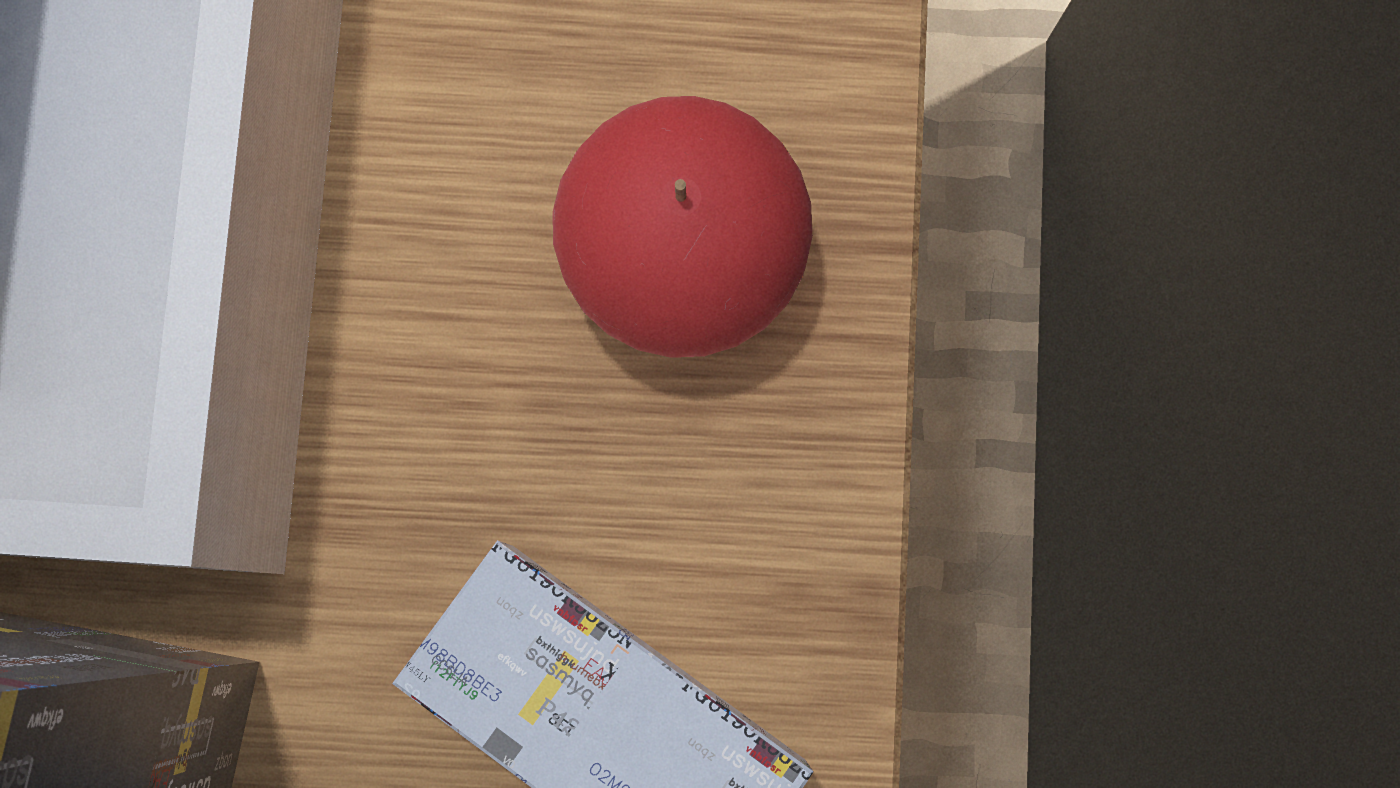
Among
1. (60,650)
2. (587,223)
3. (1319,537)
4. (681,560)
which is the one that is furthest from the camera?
(1319,537)

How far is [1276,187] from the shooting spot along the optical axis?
74.3cm

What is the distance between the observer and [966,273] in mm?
1284

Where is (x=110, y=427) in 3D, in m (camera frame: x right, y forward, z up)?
(-0.154, 0.410, -0.009)

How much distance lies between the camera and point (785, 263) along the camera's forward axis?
0.372 m

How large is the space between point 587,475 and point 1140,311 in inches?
25.27

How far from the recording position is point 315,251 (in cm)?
41.7

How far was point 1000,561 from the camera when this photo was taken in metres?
1.252

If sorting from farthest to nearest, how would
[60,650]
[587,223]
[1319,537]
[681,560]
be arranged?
[1319,537] → [681,560] → [587,223] → [60,650]

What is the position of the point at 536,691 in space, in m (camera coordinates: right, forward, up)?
(-0.039, 0.371, -0.071)

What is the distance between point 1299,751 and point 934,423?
60.8 cm

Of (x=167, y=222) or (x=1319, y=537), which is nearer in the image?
(x=167, y=222)

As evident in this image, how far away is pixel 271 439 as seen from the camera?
15.24 inches

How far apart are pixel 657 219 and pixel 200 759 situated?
16.6cm

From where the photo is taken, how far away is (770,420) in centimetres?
41.2

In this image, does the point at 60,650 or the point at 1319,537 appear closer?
the point at 60,650

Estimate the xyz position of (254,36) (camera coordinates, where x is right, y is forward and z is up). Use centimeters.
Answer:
(-10.1, 35.3, 8.1)

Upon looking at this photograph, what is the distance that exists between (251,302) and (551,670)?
0.365 feet

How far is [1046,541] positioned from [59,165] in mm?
917

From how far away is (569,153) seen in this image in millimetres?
423

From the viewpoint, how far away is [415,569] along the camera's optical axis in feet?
1.336

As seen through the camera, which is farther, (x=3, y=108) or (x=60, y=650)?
(x=3, y=108)

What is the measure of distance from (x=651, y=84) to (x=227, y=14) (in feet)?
0.392
